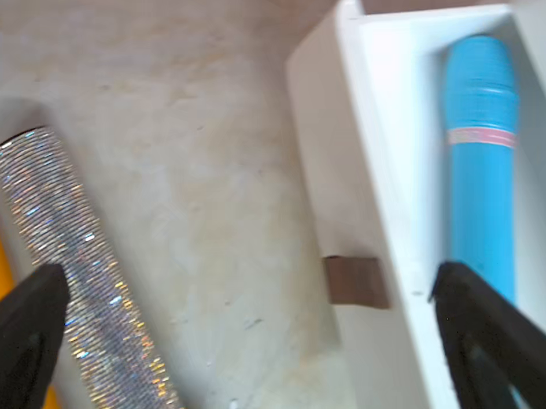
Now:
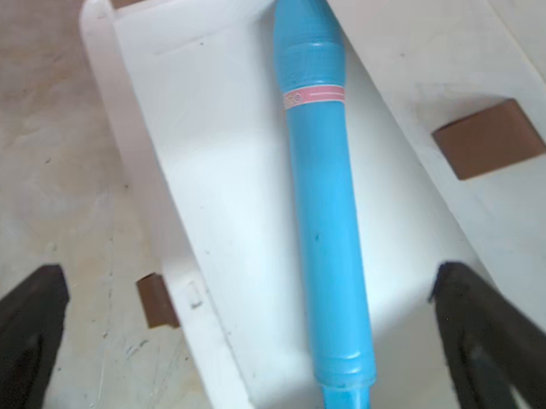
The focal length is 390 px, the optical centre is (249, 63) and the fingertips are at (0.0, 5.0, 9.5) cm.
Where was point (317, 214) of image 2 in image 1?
[482, 245]
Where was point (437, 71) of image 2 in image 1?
out of view
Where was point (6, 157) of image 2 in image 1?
[167, 114]
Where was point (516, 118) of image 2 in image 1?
out of view
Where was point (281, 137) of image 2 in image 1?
[440, 166]
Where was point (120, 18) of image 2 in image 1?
[364, 23]
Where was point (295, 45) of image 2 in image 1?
[480, 88]
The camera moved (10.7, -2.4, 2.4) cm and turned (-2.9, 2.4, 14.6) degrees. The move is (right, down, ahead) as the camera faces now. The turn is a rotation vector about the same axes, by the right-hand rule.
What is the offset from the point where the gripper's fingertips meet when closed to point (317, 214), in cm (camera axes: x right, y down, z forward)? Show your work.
In image 1: (482, 245)
Lens distortion: small
Without the rotation = (482, 245) rotated by (2.9, -2.4, -14.6) degrees = (491, 158)
Shift in x = 491 - 317 = 174 px
Pixels from centre = 491 - 249 = 242 px
Depth = (focal length · move right - pixels from centre · move ahead) / shift = (390 · 10.7 - 242 · 2.4) / 174 = (4173 - 580.8) / 174 = 3592.2 / 174 = 20.6 cm
Right of the camera ≈ 3.6 cm
Down from the camera ≈ 7.5 cm
From the fingertips = (right, down, depth) - fingertips = (3.6, 7.5, 20.6) - (0.0, 5.0, 9.5) = (3.6, 2.5, 11.1) cm
Between the fingers? no
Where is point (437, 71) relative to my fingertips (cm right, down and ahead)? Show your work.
In image 1: out of view, so can't triangulate
Estimated depth ≈ 16.0 cm
Right of the camera = (x - centre x) · depth / focal length = (437 - 249) · 16.0 / 390 = 7.7 cm
Down from the camera = (y - centre y) · depth / focal length = (71 - 63) · 16.0 / 390 = 0.3 cm
From the fingertips = (right, down, depth) - fingertips = (7.7, 0.3, 16.0) - (0.0, 5.0, 9.5) = (7.7, -4.7, 6.5) cm
Between the fingers? no
